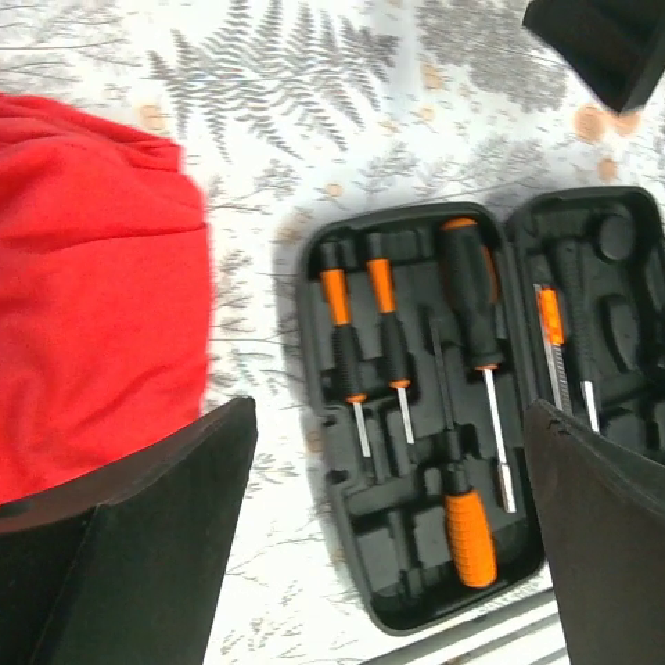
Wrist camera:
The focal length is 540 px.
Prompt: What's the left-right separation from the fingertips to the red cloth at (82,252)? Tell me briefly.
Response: My estimate is 139 mm left.

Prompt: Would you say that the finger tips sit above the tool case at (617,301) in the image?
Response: No.

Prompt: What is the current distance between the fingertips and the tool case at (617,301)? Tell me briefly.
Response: About 317 mm.

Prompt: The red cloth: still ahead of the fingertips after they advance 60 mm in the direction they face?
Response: Yes.

